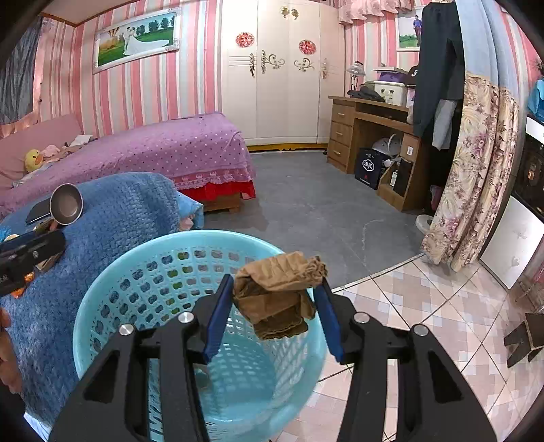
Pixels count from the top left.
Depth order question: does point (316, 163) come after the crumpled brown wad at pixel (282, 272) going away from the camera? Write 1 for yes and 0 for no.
1

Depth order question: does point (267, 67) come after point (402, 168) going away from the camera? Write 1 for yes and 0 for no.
1

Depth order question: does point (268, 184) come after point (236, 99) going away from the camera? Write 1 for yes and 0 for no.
0

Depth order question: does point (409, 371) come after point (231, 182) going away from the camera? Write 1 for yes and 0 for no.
0

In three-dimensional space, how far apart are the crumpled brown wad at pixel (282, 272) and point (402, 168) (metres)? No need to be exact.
1.5 m

